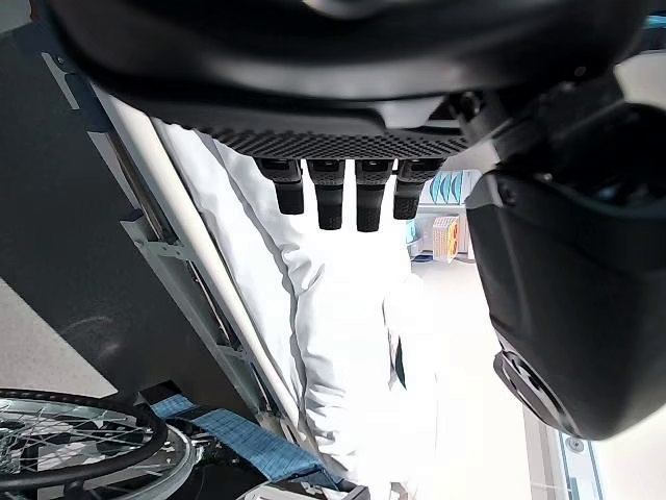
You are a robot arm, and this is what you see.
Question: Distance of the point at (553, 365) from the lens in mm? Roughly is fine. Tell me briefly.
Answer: About 71 millimeters from the camera.

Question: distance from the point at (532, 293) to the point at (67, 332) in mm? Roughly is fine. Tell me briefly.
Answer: approx 929 millimeters

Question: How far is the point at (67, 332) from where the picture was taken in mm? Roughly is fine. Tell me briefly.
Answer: Maybe 698 millimeters.

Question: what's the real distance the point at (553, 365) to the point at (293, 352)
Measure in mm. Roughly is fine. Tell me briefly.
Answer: Roughly 528 millimeters.

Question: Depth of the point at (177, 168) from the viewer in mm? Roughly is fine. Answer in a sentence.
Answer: I'd estimate 353 millimeters.

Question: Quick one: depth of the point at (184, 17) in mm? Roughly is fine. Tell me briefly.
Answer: Close to 44 millimeters.

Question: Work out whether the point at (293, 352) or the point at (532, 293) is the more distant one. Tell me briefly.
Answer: The point at (293, 352).

